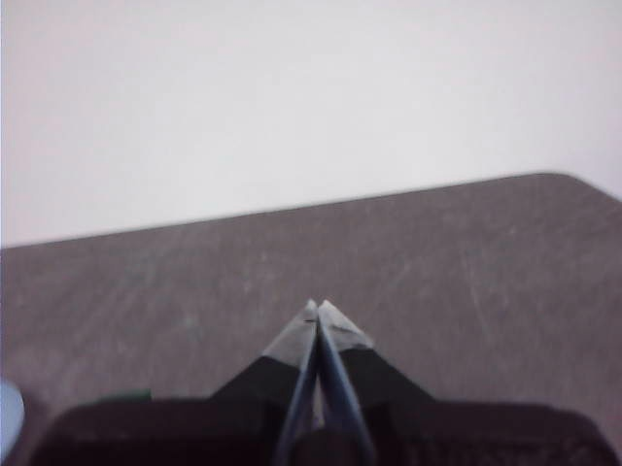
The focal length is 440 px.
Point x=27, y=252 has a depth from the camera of 77.6 centimeters.
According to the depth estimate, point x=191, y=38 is 68.5 centimeters from the camera.
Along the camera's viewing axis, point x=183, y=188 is 79.3 centimeters out.
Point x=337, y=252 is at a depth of 62.6 centimeters.
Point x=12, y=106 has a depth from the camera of 71.6 centimeters.
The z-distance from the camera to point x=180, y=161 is 77.1 centimeters.
